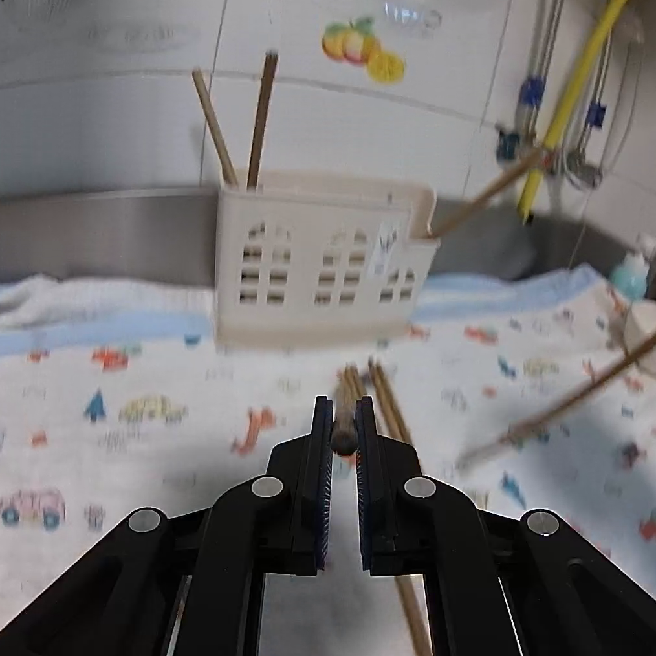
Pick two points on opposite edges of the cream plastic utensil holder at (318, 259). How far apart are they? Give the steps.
Physical size ≈ 15.0 cm
Edge pixels: (325, 344), (329, 175)
Apparent size = √((329 − 325)² + (344 − 175)²) = 169 px
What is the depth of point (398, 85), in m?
0.378
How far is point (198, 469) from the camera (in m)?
0.224
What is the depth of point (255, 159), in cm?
24.5
